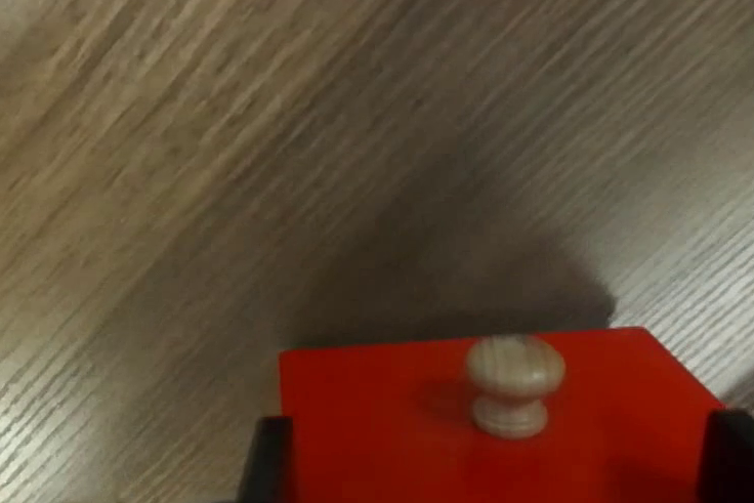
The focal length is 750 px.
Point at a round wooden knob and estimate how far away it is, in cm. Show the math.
Position in the image: (513, 362)
Edges: (515, 335), (515, 438)
Apparent size = 438 - 335 = 103 px
Real size ≈ 2.6 cm
Depth = focal length · real size / apparent size = 750 · 2.6 / 103 = 18.9 cm
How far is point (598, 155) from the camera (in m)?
0.213
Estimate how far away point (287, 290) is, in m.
0.222
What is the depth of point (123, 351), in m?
0.227
